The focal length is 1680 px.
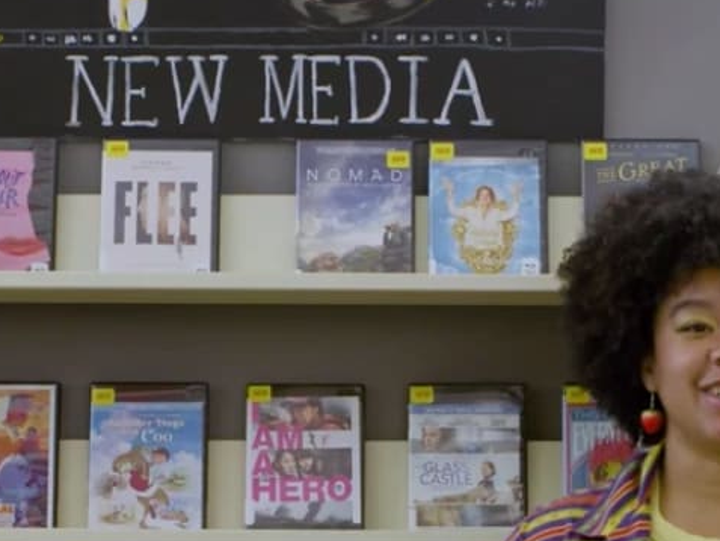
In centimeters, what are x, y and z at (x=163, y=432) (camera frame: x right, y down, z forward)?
(-36, 30, 315)

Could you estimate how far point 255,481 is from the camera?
10.2 ft

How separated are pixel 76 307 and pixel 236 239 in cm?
34

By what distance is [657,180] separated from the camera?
8.30 ft

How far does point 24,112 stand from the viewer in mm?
3280

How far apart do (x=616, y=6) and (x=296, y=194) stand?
72 cm

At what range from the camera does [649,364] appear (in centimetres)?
250

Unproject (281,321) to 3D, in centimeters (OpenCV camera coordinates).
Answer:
(-15, 10, 322)

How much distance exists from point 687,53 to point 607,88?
17 cm

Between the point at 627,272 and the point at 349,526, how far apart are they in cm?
84

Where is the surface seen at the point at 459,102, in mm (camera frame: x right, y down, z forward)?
(191, -320, 3215)

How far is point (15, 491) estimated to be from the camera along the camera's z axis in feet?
10.3

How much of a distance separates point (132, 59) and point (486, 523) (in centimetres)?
112

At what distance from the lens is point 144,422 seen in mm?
3157

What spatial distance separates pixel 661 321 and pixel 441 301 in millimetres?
716

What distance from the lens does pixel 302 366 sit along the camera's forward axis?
320 centimetres

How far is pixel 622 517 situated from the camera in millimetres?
2356

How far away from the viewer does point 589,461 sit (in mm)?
3029
